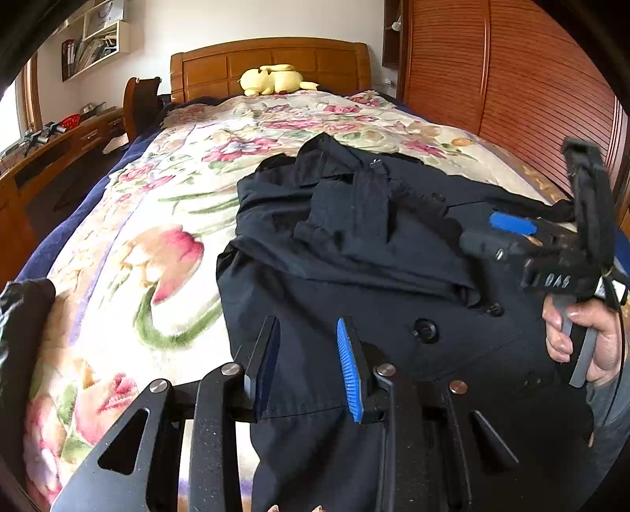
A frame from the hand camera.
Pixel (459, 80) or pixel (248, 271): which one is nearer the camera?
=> pixel (248, 271)
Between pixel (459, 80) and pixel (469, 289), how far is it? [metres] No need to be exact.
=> 1.23
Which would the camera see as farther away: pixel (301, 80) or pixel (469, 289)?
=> pixel (301, 80)
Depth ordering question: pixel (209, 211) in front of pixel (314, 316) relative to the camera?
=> no
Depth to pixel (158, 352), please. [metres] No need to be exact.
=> 0.17
